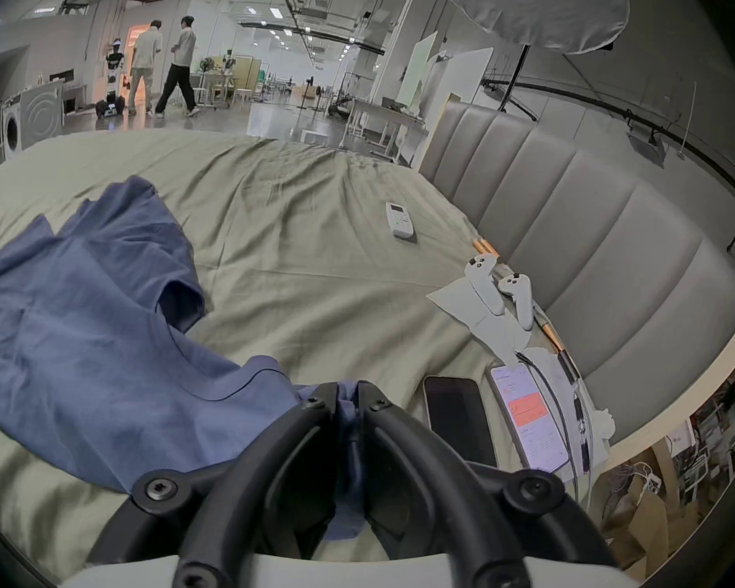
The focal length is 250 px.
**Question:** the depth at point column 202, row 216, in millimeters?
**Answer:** Roughly 325 millimeters.

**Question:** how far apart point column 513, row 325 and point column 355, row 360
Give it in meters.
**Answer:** 0.294 meters or so.

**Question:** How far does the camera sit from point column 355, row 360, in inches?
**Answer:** Approximately 9.8 inches.

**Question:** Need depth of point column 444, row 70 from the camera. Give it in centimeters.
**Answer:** Maybe 245.6 centimeters.

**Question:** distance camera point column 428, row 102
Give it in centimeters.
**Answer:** I'd estimate 284.3 centimeters.

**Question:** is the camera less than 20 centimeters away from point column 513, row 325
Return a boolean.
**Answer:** false

